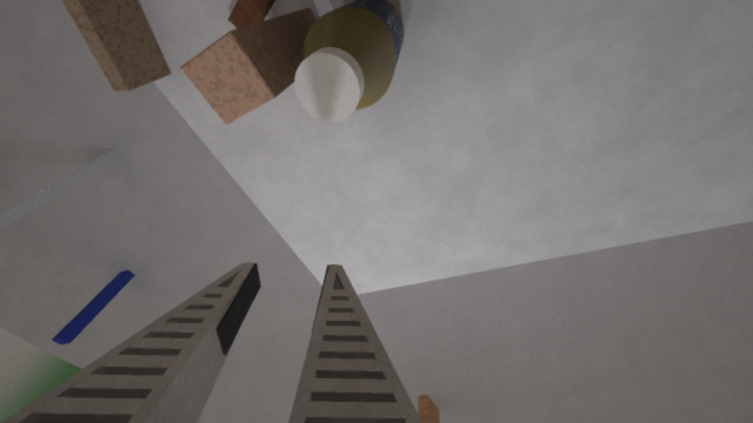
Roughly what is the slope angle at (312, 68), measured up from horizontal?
approximately 0 degrees
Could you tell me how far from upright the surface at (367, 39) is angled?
approximately 23 degrees
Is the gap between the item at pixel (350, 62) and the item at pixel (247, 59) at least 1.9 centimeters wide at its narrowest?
no
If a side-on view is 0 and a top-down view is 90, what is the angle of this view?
approximately 51 degrees
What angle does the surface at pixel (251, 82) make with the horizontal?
approximately 0 degrees
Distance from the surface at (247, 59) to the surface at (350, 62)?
approximately 6.3 centimeters
